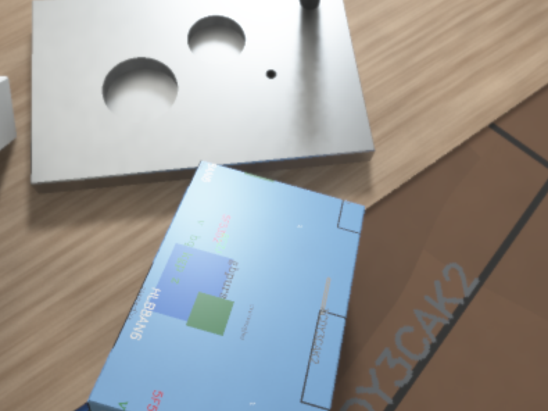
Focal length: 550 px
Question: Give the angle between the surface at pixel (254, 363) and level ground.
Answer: about 20°

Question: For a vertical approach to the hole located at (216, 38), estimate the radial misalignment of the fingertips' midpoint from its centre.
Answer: about 164 mm

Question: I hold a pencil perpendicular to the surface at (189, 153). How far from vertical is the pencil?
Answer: about 0°

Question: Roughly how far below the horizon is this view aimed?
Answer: about 69°

